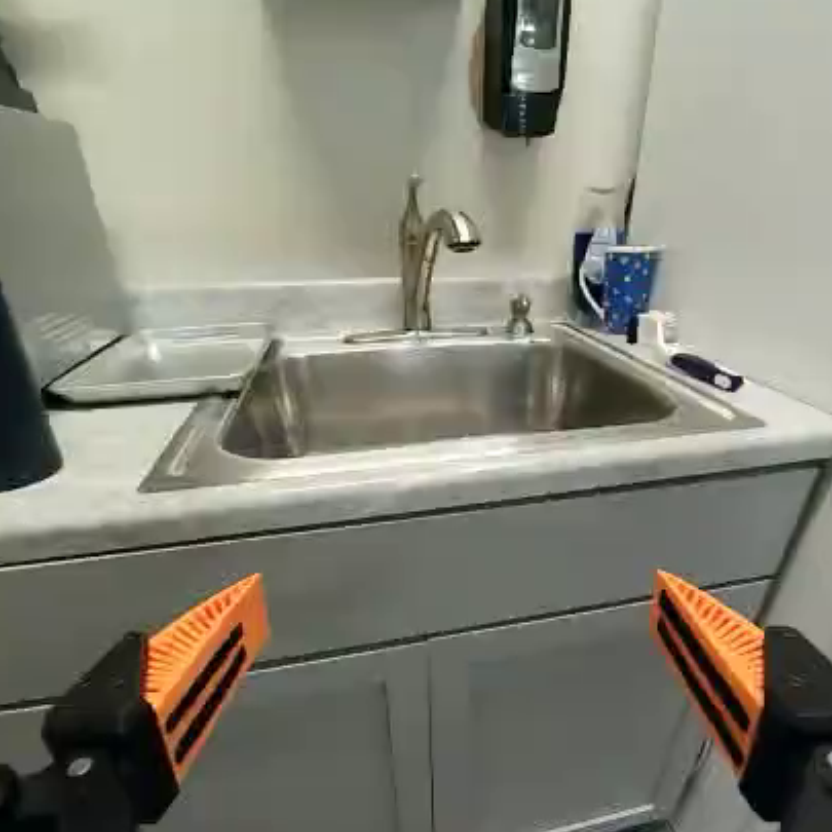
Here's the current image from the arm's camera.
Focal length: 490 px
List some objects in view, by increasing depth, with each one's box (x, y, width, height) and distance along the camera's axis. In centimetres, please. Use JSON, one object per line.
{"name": "metal faucet", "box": [399, 175, 82, 156], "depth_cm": 80.1}
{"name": "blue patterned cup", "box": [604, 247, 57, 88], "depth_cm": 83.1}
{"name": "stainless steel sink", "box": [142, 325, 616, 166], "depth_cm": 85.4}
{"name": "clear plastic bottle", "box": [571, 185, 56, 140], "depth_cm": 88.5}

